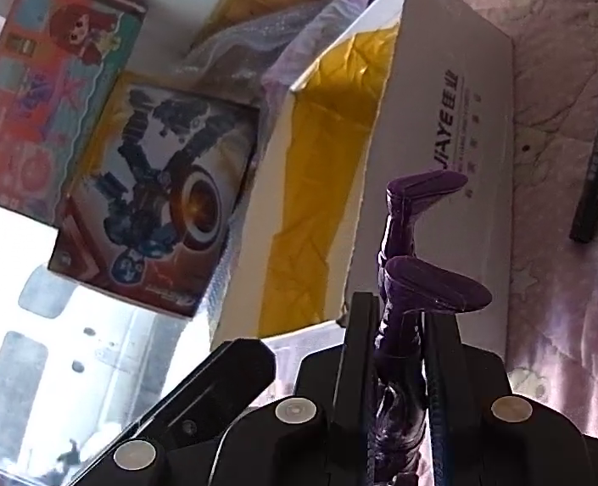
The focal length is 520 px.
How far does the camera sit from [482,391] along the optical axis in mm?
87

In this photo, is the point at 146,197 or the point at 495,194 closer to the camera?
the point at 495,194

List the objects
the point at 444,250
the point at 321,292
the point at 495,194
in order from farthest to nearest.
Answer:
the point at 321,292 → the point at 495,194 → the point at 444,250

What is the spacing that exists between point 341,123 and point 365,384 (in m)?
0.52

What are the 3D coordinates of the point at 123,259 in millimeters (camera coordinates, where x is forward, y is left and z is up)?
(965, 337, -39)

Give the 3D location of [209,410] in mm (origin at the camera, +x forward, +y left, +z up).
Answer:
(158, 29, -53)

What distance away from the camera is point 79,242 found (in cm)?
96.1

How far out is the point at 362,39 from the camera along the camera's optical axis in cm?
47.2

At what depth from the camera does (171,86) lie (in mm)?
1041

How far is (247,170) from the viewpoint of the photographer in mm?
1033

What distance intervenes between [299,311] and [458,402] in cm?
41.9

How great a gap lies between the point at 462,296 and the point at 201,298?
89.0cm

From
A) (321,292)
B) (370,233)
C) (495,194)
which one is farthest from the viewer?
(321,292)

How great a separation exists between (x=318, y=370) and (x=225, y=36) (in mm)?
983

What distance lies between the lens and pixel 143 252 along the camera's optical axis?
0.97 metres

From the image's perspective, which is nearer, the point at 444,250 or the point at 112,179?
the point at 444,250

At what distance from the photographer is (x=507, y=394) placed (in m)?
0.09

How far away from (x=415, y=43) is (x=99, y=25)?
0.88 m

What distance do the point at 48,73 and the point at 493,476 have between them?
1.13 metres

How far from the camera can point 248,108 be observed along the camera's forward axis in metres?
1.06

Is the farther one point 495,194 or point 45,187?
point 45,187

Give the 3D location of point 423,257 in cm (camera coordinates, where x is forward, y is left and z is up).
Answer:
(29.4, -7.1, -0.9)

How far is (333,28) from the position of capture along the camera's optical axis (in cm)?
87.0
